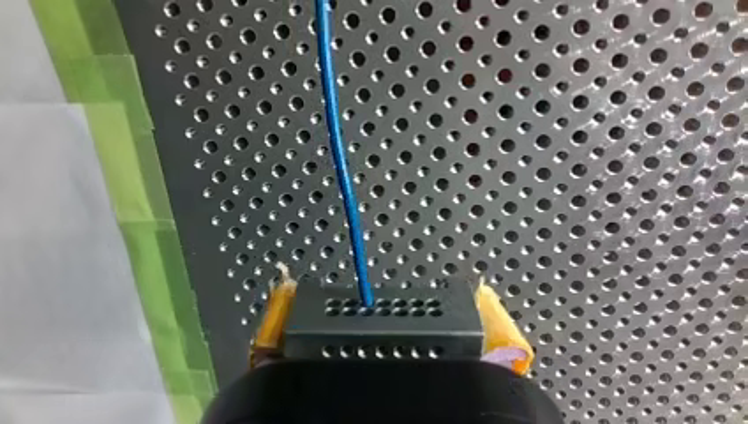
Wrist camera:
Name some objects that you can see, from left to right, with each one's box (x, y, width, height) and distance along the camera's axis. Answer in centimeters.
1. white paper sheet: [0, 104, 173, 320], 42.1 cm
2. white paper sheet: [0, 0, 65, 102], 32.5 cm
3. green tape: [32, 0, 183, 422], 31.8 cm

